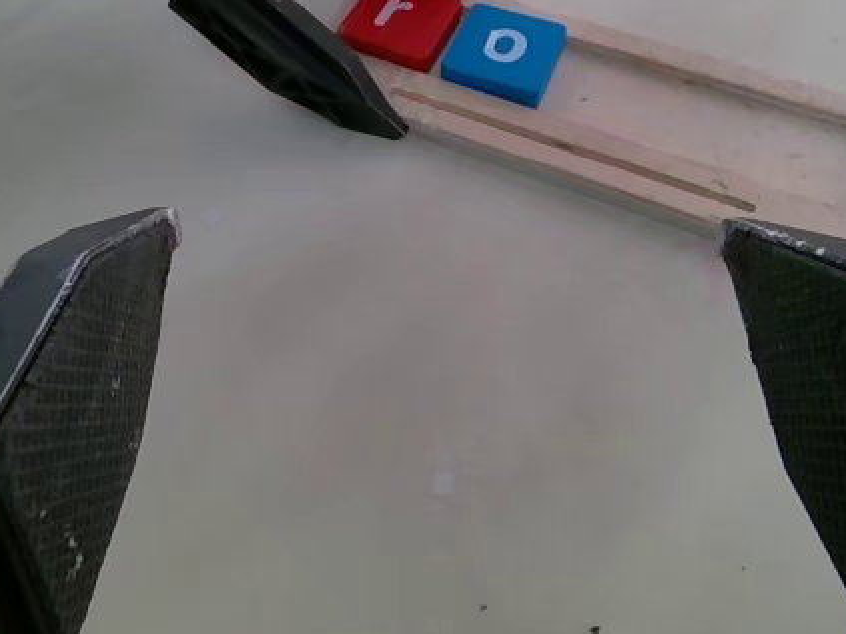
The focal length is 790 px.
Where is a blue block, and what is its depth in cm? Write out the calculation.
Location: (503, 54)
Endpoints: (456, 37), (553, 68)
Size in pixels = √((553 - 456)² + (68 - 37)²) = 102 px
Real size ≈ 3.1 cm
Distance from the camera = focal length × real size / size in pixels = 790 × 3.1 / 102 = 24.0 cm
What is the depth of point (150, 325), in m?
0.09
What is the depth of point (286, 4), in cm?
22.3
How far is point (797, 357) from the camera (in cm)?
8.5
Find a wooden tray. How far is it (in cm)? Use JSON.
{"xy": [699, 140], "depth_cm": 22.6}
